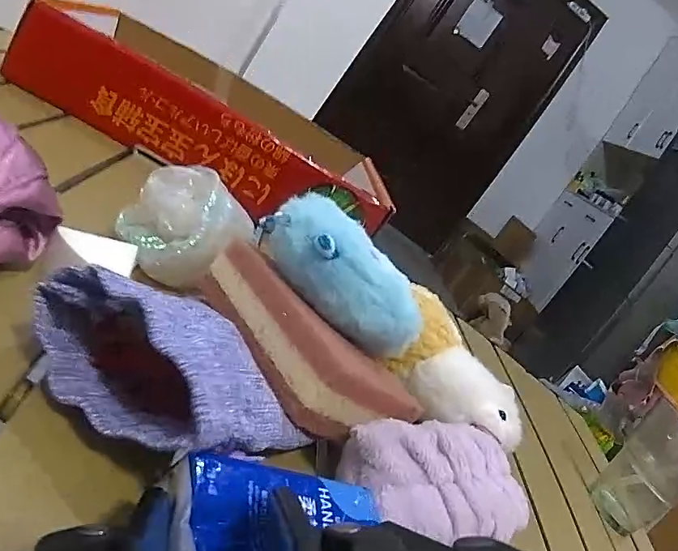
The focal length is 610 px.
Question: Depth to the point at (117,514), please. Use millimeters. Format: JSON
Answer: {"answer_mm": 155}

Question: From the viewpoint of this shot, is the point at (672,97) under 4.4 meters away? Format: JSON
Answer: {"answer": true}

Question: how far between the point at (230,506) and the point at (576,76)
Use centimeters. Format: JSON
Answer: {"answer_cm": 416.4}

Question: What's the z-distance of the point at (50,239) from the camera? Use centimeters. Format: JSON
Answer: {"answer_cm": 23.1}

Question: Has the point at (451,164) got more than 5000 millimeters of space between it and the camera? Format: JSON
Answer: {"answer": false}

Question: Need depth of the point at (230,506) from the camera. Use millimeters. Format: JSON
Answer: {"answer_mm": 140}

